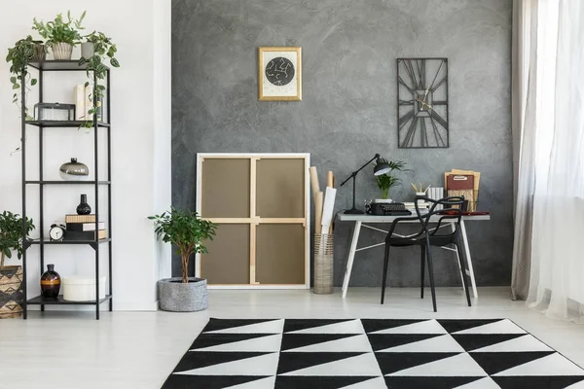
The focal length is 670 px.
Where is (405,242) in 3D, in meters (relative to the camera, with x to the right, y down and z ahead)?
(0.90, 0.38, 5.29)

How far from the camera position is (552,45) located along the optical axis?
17.3ft

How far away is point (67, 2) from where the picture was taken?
5109 mm

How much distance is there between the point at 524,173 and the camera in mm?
5562

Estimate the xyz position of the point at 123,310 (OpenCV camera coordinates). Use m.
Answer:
(-1.31, 0.90, 5.16)

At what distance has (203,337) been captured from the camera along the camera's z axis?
423cm

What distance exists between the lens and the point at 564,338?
4.11 meters

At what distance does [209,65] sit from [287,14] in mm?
869

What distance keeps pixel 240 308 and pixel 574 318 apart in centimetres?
244

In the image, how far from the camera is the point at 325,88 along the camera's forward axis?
6.23m

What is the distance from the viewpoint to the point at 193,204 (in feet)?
20.5

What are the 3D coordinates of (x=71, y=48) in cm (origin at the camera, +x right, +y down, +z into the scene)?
(-161, -107, 487)

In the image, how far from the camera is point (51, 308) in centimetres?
523

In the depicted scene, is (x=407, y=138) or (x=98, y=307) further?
(x=407, y=138)

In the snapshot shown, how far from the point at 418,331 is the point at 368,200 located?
2.06m

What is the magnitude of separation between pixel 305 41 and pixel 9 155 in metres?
2.78

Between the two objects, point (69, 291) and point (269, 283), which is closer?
point (69, 291)

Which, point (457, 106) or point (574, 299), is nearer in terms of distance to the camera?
point (574, 299)

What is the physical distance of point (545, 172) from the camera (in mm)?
5414

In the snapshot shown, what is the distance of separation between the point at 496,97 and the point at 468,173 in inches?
30.0

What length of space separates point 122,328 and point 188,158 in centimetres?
214
